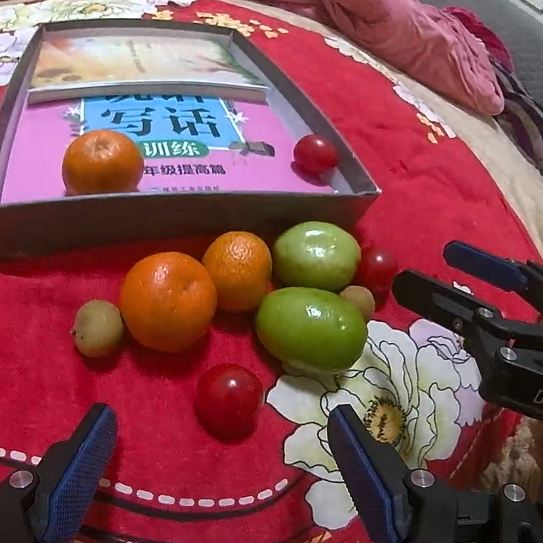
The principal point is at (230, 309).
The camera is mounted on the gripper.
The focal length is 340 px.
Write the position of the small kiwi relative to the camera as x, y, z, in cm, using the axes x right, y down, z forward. (-5.2, 0.4, 13.2)
